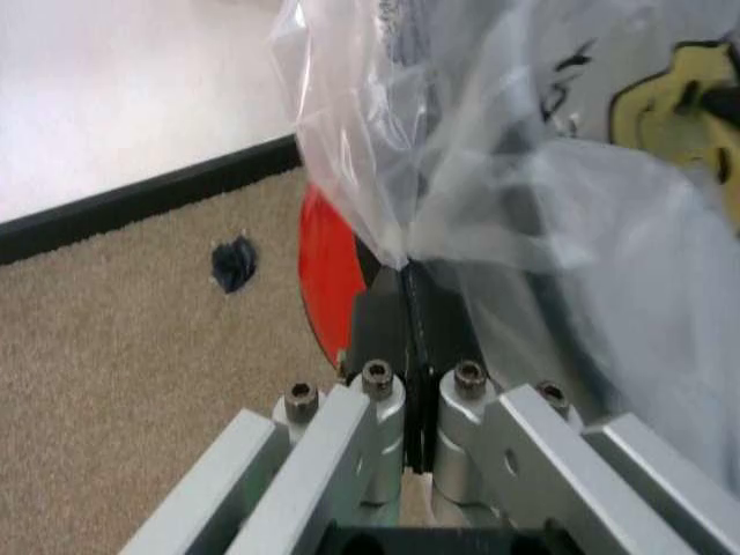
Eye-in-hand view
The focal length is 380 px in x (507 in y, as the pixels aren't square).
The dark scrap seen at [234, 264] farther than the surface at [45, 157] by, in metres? 0.110 m
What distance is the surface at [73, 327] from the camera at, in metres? 0.437 m
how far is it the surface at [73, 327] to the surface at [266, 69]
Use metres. 0.320 m
